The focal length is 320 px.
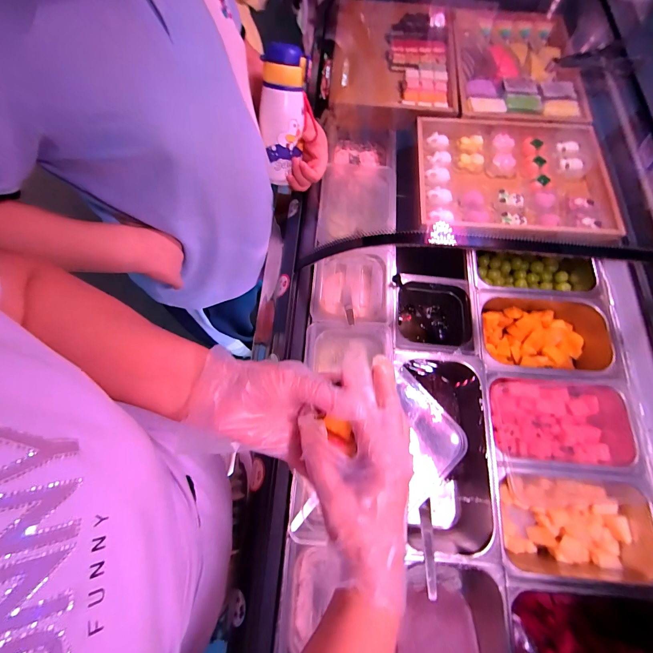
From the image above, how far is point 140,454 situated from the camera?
245 millimetres

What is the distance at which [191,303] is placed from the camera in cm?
68.5

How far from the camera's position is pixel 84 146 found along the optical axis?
372 mm

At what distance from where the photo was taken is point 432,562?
0.472 meters

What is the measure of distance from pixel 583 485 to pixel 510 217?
51.7 cm

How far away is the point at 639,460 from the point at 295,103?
83.5 centimetres

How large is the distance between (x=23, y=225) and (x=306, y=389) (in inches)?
16.41

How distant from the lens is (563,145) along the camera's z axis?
724 mm

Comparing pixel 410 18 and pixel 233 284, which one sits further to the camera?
pixel 410 18

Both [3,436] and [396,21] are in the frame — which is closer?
[3,436]

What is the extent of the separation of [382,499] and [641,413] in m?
0.600

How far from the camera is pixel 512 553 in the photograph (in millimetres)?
535

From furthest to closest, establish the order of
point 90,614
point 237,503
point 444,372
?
point 444,372 → point 237,503 → point 90,614

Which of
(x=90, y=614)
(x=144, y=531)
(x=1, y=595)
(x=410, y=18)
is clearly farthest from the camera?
(x=410, y=18)

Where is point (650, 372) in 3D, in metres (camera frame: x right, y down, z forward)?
(0.601, 0.085, 0.591)

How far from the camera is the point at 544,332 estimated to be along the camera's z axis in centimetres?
65.3

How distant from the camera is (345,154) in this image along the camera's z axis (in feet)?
2.791

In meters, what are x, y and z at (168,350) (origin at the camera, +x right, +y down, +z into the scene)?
(-0.144, 0.022, 0.291)

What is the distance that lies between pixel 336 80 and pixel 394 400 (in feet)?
3.487

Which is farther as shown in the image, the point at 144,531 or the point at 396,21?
the point at 396,21

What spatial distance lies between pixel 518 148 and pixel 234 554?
102.9cm

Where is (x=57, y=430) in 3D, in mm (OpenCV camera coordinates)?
(-160, 62, 190)

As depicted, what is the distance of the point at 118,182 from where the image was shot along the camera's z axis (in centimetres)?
43.7
